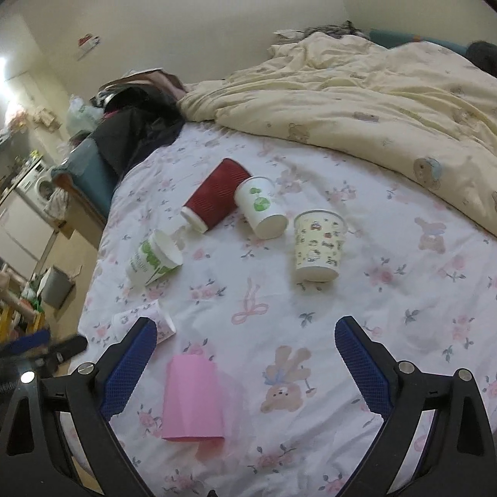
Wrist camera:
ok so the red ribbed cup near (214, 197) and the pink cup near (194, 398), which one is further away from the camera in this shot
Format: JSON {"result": "red ribbed cup"}
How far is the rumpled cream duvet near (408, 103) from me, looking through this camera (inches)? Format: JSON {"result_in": 14.2}
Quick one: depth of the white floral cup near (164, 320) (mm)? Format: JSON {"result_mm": 281}
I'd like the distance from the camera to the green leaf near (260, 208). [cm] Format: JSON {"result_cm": 33.3}
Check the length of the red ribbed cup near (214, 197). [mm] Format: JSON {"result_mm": 118}
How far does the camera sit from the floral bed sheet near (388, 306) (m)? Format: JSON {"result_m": 0.234}
